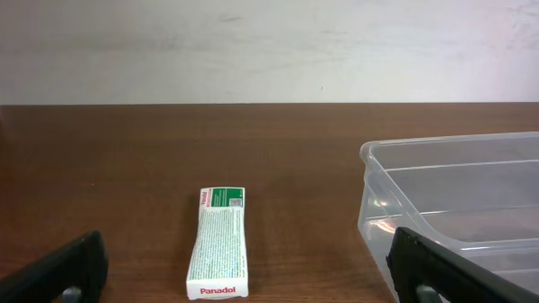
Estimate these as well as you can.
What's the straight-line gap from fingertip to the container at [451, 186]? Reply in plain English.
It measures 31.9 cm.
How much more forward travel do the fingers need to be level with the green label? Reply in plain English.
Around 19.2 cm forward.
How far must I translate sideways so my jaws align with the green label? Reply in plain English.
For the green label: 2.6 cm to the left.
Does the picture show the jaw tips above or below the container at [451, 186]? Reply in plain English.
The jaw tips appear below the container at [451, 186] in the picture.
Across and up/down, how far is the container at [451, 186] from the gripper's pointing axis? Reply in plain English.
Shift 22.3 cm to the right and 11.4 cm down.
